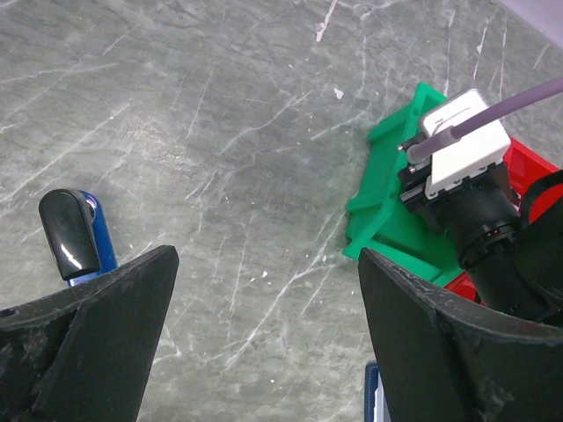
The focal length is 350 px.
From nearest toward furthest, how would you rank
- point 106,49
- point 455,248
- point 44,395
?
point 44,395 < point 455,248 < point 106,49

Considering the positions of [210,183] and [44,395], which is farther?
[210,183]

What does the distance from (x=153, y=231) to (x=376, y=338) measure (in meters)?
0.242

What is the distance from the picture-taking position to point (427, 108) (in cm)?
34.3

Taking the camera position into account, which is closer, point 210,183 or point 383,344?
point 383,344

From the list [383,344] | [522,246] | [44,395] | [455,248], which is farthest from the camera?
[455,248]

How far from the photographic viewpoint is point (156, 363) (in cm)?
29.9

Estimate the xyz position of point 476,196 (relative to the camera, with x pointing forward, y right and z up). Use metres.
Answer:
(0.262, 0.150, 0.013)

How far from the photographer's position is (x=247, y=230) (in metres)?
0.341

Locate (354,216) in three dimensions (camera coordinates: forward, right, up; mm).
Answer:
(369, 78, -4)

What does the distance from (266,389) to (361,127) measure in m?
0.299

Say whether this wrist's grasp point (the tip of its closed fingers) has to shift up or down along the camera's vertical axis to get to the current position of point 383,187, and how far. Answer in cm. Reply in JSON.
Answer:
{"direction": "up", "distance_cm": 4.3}

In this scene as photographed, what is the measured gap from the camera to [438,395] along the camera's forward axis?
75 millimetres

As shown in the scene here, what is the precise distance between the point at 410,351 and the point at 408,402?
0.049 feet

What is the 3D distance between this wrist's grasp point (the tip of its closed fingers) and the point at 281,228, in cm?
20.4

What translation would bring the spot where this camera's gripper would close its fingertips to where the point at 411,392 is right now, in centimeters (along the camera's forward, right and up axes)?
(-5.8, 3.4, -2.9)

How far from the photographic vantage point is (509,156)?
1.209 feet

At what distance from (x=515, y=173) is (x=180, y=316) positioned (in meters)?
0.403

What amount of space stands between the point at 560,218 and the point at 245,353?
0.884ft

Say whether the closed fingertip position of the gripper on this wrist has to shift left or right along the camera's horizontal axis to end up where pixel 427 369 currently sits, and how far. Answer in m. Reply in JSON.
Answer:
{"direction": "right", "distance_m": 0.034}

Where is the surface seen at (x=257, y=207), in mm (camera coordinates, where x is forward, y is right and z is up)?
(348, -23, 6)

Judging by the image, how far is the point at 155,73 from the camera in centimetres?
33.1

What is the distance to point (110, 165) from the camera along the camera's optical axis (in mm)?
307

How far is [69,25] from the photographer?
0.311 metres

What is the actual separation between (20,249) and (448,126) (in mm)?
336

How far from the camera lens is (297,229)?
359 millimetres

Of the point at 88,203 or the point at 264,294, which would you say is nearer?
the point at 88,203
